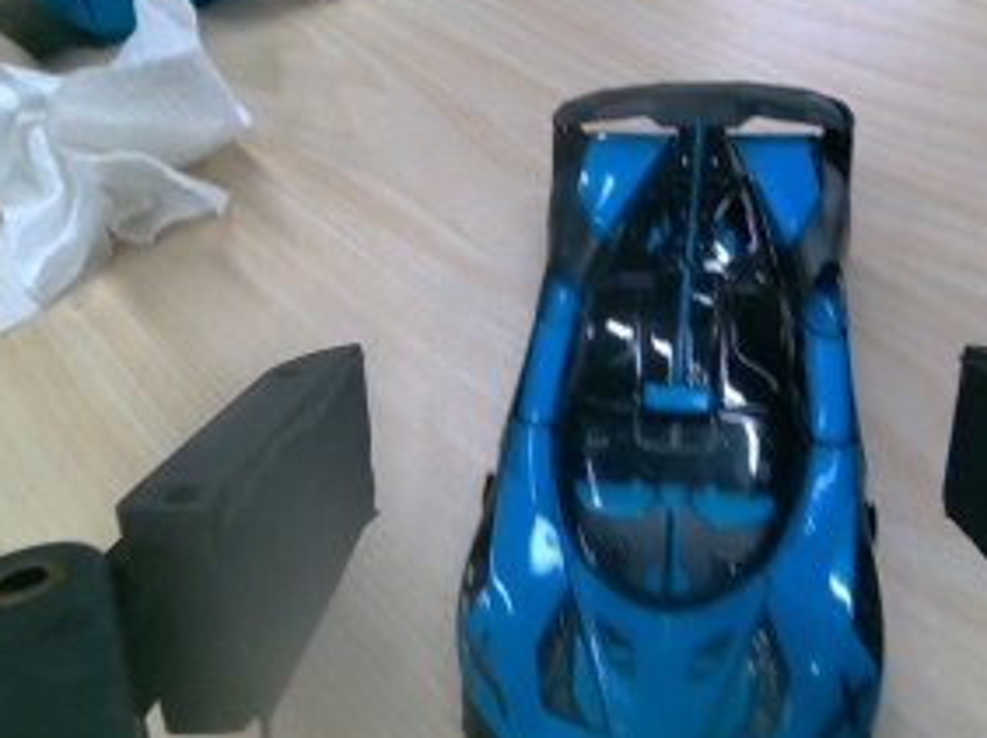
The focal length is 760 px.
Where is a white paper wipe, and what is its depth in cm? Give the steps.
Position in the image: (47, 173)
Edge pixels: (5, 63), (147, 241)
Apparent size = sqrt((147 - 5)^2 + (241 - 63)^2) = 228 px
True size ≈ 6.2 cm
Depth = focal length * true size / apparent size = 760 * 6.2 / 228 = 20.7 cm
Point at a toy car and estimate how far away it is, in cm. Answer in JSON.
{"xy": [670, 620], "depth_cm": 11.0}
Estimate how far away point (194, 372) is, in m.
0.185
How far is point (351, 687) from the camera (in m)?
0.138
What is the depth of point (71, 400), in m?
0.183
